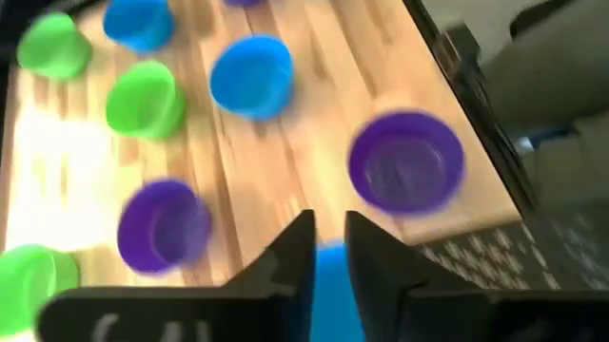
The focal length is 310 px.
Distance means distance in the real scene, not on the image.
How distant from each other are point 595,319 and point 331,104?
1.333 feet

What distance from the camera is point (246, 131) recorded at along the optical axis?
17.50 inches

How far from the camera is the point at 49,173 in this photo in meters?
0.51

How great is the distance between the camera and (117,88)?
1.546 ft

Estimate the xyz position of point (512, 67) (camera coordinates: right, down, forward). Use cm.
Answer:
(36.4, -18.7, 53.9)

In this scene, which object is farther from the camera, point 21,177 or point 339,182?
point 21,177

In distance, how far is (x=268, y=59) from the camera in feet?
1.50

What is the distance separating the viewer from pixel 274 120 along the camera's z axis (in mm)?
440

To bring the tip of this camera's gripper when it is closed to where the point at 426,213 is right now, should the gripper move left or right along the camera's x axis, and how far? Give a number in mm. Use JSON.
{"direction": "right", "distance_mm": 126}

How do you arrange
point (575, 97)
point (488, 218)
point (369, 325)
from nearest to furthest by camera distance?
point (369, 325) → point (488, 218) → point (575, 97)

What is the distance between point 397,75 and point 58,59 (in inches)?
22.28

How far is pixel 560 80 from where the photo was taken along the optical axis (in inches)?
19.92

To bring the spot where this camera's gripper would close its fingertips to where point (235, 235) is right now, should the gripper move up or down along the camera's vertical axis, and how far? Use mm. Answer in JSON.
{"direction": "down", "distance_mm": 61}

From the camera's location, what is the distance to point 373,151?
0.38 meters

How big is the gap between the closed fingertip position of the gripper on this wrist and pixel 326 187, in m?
0.28

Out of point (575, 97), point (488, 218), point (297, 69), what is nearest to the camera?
point (488, 218)

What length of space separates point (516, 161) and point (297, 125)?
0.27 m

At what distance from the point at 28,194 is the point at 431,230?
621 mm

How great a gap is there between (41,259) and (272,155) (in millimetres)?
379

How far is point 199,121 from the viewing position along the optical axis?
47.0cm

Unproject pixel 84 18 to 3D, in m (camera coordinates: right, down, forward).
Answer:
(-0.449, -0.313, 0.615)

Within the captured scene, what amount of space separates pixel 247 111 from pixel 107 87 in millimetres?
311

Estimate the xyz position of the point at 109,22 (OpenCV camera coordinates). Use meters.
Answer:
(-0.339, -0.261, 0.525)

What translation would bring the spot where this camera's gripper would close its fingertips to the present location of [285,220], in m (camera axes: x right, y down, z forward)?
(-0.036, 0.041, 0.280)

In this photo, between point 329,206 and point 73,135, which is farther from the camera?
point 73,135

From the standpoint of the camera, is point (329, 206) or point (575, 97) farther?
point (575, 97)

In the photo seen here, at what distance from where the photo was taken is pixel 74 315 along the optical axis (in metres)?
0.04
